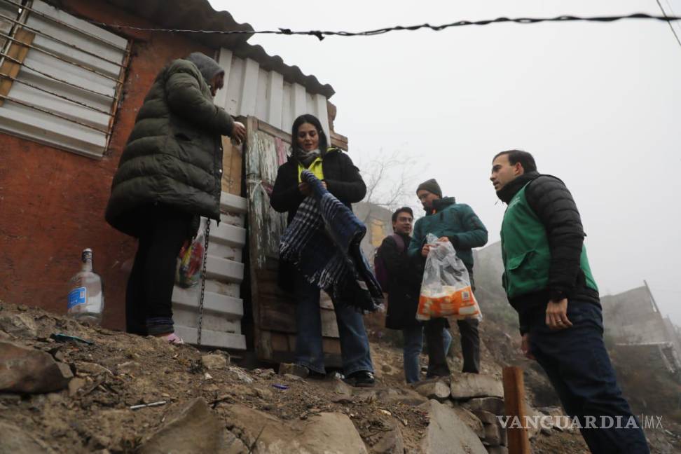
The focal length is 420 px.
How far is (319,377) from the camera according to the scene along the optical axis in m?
2.71

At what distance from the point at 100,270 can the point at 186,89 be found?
1513mm

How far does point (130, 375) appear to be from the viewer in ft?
5.21

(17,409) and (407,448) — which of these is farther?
(407,448)

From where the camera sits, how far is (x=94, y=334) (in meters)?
1.90

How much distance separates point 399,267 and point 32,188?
9.89 ft

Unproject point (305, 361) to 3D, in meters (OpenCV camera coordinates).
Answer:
(-0.23, 0.88, 2.72)

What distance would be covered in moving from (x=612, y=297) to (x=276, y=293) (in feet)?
115

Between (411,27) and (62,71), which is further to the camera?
(62,71)

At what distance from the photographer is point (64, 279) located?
294cm

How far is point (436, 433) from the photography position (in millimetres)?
2148

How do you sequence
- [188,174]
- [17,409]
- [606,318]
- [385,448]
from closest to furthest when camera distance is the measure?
[17,409]
[385,448]
[188,174]
[606,318]

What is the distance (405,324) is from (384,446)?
193 cm

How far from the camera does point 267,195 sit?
3.83m

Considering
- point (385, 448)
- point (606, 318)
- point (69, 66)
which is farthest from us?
point (606, 318)

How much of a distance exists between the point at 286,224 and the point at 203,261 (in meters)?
0.84

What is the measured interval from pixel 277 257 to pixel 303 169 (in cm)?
80

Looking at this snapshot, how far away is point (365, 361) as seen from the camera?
276cm

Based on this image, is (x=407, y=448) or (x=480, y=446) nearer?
(x=407, y=448)

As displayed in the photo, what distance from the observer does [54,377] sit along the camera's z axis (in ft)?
4.41

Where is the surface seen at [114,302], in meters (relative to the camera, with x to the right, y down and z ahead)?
(-1.65, 0.55, 3.04)

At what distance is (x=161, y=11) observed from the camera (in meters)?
4.01

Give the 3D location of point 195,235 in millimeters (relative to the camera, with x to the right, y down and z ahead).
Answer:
(-959, 58, 2758)
